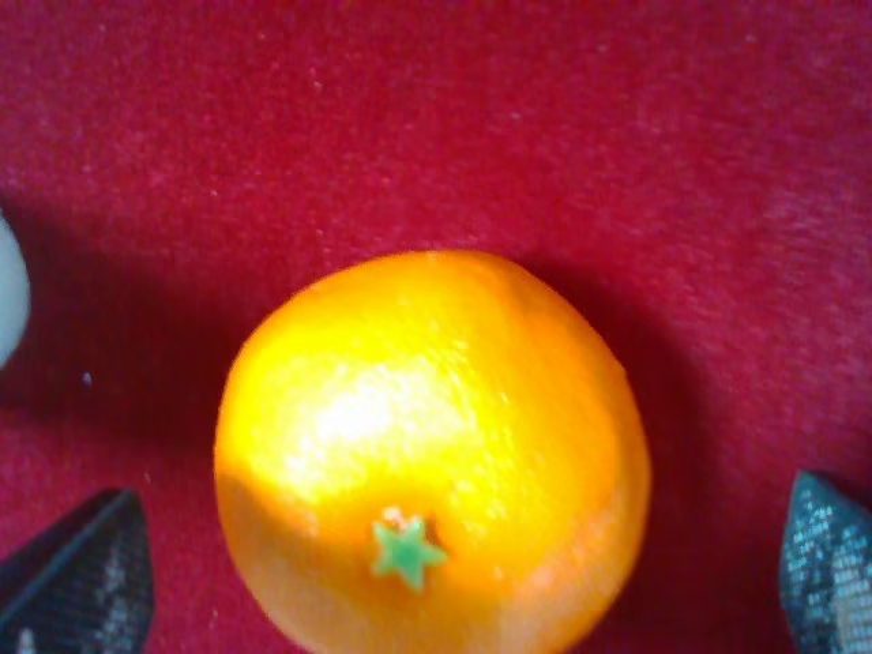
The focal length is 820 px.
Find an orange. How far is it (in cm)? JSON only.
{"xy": [433, 469], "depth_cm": 12.1}
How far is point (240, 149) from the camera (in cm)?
17.2
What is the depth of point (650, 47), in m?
0.161
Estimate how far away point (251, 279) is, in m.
0.178
